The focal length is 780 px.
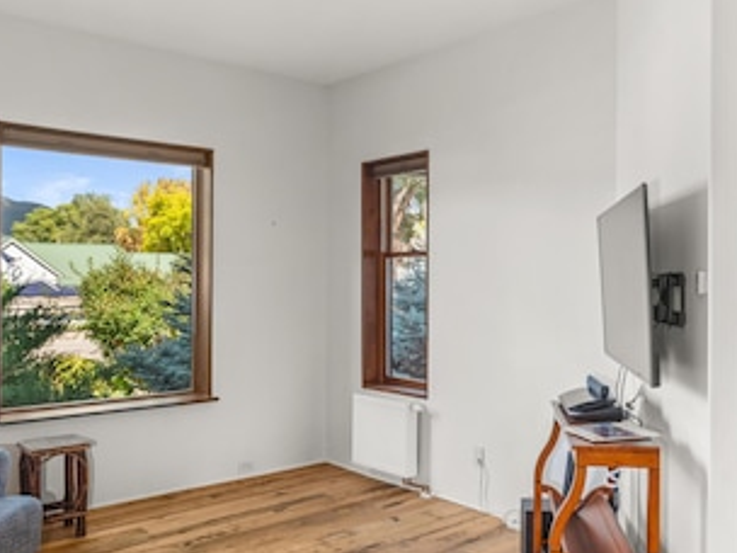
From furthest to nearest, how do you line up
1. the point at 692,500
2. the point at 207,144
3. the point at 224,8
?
the point at 207,144, the point at 224,8, the point at 692,500

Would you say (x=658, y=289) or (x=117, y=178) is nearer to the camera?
(x=658, y=289)

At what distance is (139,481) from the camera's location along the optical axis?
15.0 feet

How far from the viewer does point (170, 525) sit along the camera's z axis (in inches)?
162

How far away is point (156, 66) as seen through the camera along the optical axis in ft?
15.2

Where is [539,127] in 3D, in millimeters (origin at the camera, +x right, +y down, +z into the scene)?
(880, -764, 3967)

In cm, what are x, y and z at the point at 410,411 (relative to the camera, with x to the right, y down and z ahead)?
(25, 79, 459)

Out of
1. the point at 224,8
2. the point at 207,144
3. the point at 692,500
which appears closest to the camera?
the point at 692,500

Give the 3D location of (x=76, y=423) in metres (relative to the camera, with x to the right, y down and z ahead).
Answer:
(-1.62, 0.81, 4.39)

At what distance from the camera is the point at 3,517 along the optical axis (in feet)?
9.90

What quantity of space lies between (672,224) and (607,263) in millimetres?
312

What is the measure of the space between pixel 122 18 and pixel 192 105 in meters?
0.77

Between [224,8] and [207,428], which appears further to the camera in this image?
[207,428]

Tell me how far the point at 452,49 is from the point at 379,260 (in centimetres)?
143

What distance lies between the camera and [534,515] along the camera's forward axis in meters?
3.20

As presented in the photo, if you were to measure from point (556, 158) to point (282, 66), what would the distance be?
6.54 feet

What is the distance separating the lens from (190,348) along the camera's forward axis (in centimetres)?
492

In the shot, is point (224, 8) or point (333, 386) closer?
point (224, 8)

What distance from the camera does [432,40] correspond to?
4.42m

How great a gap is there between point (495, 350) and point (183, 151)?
222cm

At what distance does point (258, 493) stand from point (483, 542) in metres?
1.52

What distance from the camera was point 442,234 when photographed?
457 centimetres

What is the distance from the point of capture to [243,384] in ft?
16.5
